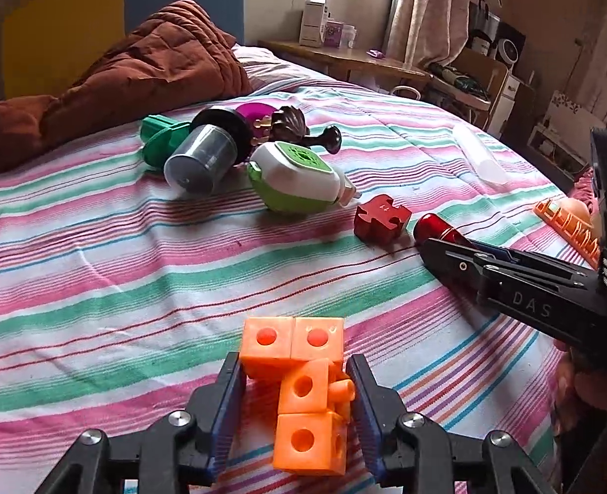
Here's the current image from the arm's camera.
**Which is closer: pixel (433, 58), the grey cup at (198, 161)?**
grey cup at (198, 161)

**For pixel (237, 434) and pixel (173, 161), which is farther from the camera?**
pixel (173, 161)

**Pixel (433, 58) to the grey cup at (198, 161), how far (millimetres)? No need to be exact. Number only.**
1722

